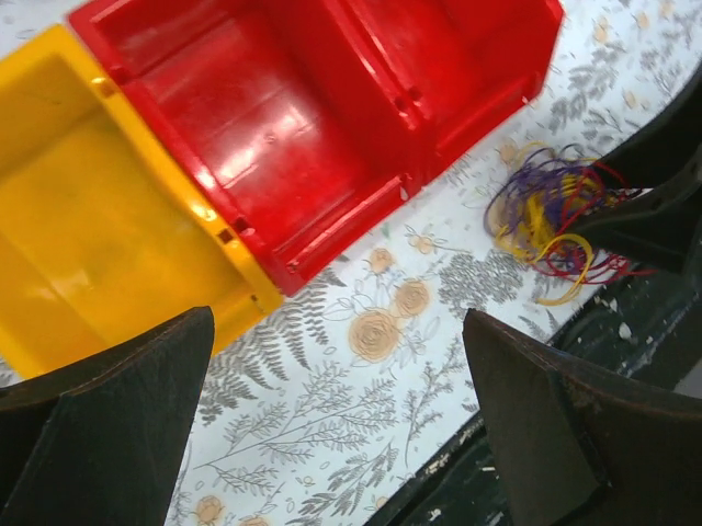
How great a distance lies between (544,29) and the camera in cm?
27.9

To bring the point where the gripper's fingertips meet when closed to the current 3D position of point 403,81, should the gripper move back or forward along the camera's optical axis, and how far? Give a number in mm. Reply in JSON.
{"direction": "forward", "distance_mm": 89}

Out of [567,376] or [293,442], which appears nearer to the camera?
[567,376]

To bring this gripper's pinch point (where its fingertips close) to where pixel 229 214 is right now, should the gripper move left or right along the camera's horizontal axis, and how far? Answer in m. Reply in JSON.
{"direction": "left", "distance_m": 0.056}

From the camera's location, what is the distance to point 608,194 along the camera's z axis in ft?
1.109

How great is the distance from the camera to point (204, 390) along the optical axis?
0.300 meters

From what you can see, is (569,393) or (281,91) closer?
(569,393)

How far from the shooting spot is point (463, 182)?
0.340 m

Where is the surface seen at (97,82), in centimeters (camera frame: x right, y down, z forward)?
(-11.6, -8.7, 20.1)

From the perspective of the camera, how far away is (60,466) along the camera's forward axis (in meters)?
0.069

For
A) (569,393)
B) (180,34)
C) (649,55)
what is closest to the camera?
(569,393)

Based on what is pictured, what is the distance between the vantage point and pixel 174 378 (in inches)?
4.55

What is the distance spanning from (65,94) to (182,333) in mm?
185

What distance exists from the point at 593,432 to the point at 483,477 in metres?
0.345

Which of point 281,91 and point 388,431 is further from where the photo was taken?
point 388,431

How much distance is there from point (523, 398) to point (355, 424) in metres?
0.251

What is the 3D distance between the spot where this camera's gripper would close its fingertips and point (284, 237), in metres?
0.164

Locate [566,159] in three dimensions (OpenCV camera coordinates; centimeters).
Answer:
(19.1, -9.2, 36.3)

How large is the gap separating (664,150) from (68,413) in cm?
36.4

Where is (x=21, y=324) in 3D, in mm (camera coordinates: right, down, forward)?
(-160, 29, 212)

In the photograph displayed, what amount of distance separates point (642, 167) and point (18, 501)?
0.380 m

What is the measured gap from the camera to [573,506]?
8.0 centimetres

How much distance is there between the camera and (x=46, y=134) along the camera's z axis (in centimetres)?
24.8

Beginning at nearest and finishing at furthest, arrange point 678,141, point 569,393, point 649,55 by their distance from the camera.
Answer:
point 569,393
point 678,141
point 649,55

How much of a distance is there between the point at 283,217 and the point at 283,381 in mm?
119

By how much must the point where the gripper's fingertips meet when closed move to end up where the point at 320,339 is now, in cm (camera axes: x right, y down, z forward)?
(-1.5, 3.6, 17.0)

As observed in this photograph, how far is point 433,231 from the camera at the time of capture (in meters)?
0.337
